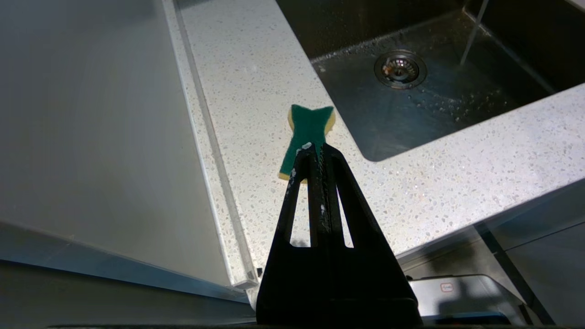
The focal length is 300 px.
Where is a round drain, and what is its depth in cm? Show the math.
Pixel: (401, 67)
Opposite edges: (374, 69), (426, 69)
Size in pixels = 426 − 374 = 52 px
Real size ≈ 11.8 cm
Distance from the camera = focal length × real size / size in pixels = 300 × 11.8 / 52 = 68.1 cm
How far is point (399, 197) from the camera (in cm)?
31.4
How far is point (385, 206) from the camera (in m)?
0.311
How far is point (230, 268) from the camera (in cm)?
25.1
